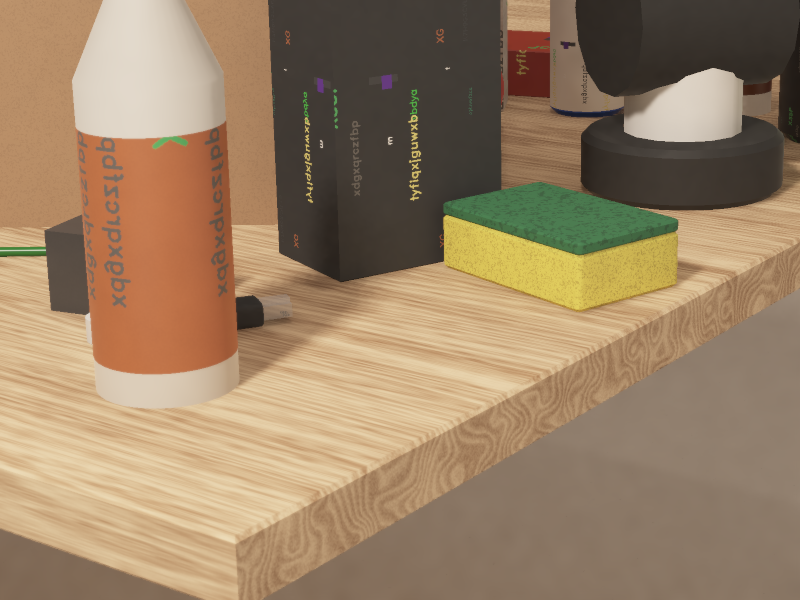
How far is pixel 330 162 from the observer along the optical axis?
0.907 m

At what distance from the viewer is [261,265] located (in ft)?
3.129

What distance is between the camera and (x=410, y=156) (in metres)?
0.924

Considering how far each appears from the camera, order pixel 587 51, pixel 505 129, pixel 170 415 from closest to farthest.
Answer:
1. pixel 170 415
2. pixel 587 51
3. pixel 505 129

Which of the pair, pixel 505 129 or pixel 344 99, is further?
pixel 505 129

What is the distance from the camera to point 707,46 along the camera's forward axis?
102.3 cm

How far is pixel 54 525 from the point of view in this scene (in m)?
0.696

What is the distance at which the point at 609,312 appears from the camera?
2.841 ft

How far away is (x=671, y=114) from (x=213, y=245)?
38.4 centimetres

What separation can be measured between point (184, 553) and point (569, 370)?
8.70 inches

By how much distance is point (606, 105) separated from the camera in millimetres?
1278

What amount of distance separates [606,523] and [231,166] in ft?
4.623

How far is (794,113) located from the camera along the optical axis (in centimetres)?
118.2

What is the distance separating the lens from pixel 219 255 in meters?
0.754

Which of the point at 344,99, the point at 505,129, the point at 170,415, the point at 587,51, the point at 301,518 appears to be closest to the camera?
the point at 301,518

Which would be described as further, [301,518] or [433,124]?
[433,124]

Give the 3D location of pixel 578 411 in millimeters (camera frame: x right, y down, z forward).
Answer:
(80, 50, 817)

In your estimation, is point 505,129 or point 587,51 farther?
point 505,129

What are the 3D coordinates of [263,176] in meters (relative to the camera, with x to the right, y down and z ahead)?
(-0.076, -0.069, 1.022)

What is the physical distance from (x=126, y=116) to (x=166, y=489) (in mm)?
150

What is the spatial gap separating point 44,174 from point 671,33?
1.173 ft

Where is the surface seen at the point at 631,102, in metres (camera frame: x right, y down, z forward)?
(0.134, -0.115, 1.063)

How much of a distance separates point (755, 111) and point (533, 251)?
0.447 metres
